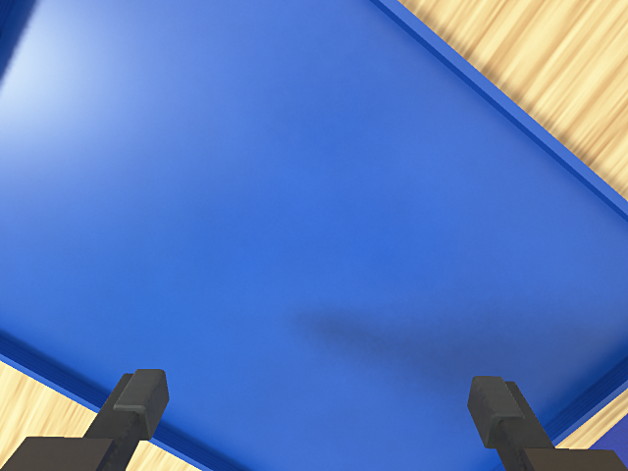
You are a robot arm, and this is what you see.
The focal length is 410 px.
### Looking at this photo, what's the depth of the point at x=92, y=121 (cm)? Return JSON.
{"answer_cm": 15.0}

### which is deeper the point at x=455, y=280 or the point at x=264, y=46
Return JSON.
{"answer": "point at x=455, y=280"}

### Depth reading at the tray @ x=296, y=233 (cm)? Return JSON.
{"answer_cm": 16.2}

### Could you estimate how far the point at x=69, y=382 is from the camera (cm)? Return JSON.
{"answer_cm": 18.3}

